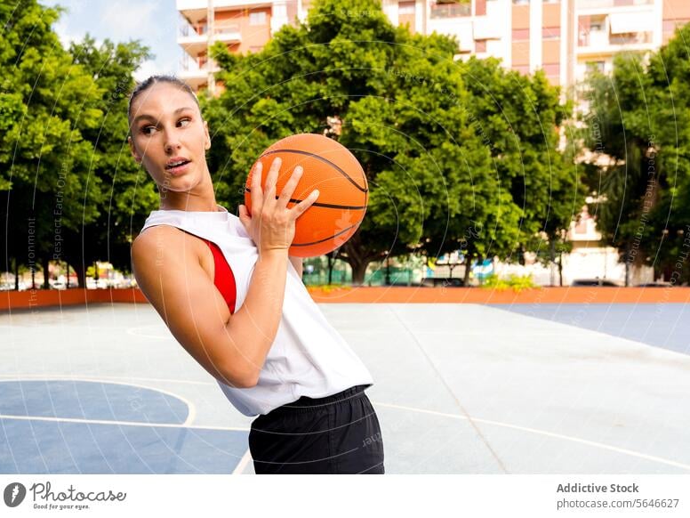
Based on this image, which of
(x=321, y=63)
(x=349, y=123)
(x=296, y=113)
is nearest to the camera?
(x=349, y=123)

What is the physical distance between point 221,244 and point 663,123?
29.8 ft

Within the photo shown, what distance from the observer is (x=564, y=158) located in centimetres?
1956

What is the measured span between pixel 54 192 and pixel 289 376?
11291 mm

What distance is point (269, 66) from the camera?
333 inches

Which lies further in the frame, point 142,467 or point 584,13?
point 584,13

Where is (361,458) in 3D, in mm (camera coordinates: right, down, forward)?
(43, 524, 1554)

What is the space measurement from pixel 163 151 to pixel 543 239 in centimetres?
2188

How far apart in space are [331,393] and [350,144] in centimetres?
781

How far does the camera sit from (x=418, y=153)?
1414 cm

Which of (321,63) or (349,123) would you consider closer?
(349,123)

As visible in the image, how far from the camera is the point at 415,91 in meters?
10.0

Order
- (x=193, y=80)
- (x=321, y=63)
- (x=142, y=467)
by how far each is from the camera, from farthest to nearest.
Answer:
(x=321, y=63) → (x=193, y=80) → (x=142, y=467)

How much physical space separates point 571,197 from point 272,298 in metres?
20.9

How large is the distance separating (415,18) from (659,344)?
494 inches

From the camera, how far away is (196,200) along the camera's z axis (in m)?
1.59

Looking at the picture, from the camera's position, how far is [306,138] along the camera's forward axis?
5.48 feet

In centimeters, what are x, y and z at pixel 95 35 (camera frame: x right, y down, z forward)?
(-122, -109, 288)

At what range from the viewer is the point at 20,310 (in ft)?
52.9

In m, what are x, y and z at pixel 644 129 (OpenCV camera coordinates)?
(3.98, -1.72, 7.91)

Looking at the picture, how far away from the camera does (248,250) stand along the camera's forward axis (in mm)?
1460

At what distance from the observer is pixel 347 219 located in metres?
1.67
